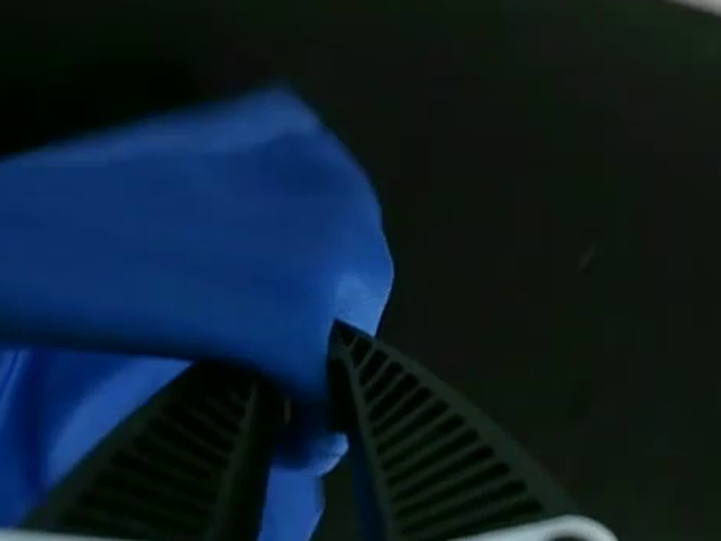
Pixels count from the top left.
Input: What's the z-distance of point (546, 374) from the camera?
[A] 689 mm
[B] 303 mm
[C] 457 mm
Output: B
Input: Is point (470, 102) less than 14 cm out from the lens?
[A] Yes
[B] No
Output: B
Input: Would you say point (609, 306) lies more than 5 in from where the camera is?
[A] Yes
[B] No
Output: A
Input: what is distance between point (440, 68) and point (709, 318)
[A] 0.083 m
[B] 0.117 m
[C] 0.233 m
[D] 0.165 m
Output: D
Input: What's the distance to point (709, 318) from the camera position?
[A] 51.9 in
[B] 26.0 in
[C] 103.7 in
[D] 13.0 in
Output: D
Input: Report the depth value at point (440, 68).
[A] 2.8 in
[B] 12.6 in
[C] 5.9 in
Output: B
